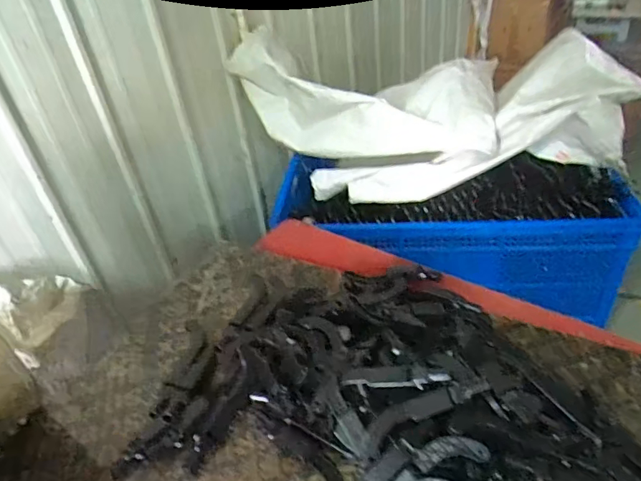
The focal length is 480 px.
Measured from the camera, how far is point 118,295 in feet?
4.566

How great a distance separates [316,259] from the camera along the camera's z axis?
3.206 ft

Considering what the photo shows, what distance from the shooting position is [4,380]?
0.612m

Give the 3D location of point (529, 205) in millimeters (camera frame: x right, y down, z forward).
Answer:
(564, -95, 1282)

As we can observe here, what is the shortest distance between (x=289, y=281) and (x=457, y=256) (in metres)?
0.638

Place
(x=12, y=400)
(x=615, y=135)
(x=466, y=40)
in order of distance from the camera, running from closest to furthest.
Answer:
(x=12, y=400) → (x=615, y=135) → (x=466, y=40)

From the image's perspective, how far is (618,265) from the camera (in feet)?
3.879

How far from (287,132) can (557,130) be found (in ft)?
2.393

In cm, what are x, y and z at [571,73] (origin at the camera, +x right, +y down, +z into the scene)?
(61.0, -40.6, 115.3)

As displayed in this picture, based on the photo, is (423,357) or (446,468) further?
(423,357)

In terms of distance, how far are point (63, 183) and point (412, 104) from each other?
2.999 ft

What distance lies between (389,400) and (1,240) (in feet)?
3.277

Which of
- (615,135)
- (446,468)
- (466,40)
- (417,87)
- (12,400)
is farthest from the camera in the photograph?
(466,40)

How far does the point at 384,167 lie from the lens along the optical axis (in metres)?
1.303

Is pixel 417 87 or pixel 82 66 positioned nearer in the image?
pixel 82 66

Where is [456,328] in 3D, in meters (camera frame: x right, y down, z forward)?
(0.219, 0.141, 0.773)

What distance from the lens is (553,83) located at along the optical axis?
1.157m

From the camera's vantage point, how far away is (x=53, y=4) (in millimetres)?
1078

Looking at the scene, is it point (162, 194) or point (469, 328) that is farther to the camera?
point (162, 194)

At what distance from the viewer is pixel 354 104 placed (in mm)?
1270

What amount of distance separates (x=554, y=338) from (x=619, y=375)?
0.104 metres

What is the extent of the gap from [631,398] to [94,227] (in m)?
1.248

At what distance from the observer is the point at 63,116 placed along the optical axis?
117.0 cm
